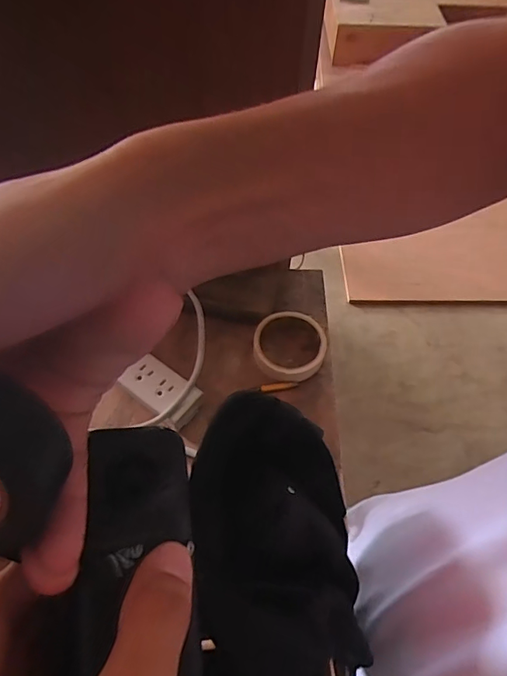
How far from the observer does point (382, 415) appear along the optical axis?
1.465m

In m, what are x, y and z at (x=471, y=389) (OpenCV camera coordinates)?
(0.736, 0.172, 1.540)

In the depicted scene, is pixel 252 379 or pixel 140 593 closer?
pixel 140 593

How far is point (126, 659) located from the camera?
0.137 metres

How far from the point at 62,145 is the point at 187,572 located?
0.687 meters

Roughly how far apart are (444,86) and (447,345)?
1.520m

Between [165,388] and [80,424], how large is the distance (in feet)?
1.170

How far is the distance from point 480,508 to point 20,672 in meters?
0.247

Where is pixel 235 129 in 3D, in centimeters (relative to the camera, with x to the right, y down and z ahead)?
(-0.7, -7.9, 17.3)

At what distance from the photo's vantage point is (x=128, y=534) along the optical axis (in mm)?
175

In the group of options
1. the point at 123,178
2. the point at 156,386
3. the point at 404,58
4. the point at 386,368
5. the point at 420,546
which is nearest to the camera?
the point at 123,178

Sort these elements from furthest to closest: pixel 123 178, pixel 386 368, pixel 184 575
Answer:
pixel 386 368 → pixel 184 575 → pixel 123 178

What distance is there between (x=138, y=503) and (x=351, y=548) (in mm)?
317

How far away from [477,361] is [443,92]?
1.564 m

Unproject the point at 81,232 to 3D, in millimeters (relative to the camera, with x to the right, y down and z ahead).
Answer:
(-53, -33, 141)

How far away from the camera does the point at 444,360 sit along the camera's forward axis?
5.210ft

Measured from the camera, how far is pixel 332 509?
13.65 inches

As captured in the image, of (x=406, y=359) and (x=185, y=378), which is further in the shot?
(x=406, y=359)

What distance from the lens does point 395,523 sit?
0.369 meters

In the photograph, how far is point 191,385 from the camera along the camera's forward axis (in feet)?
1.694

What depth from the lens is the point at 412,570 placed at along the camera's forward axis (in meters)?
0.307

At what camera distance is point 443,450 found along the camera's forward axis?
1.425 metres

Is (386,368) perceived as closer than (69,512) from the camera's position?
No
